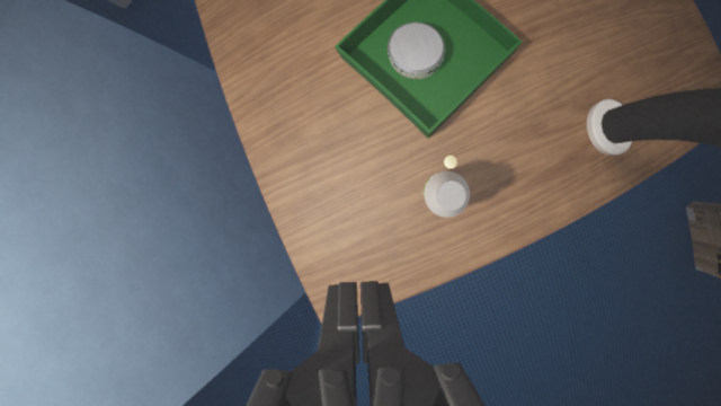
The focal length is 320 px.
* **gripper lateral delta to the bottle:** 94 millimeters to the right
* **the bin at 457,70 distance (gripper tips):** 444 millimeters
* **the can sideways correction:** 93 millimeters to the right
* **axial distance tip to the bottle:** 203 millimeters
* **the point at 468,111 left or right of hand:** right
* **range to the coin:** 465 millimeters
* **forward distance from the gripper tips along the gripper's pointing direction to the point at 448,63:** 420 millimeters
* **fingertips → the point at 488,103:** 436 millimeters
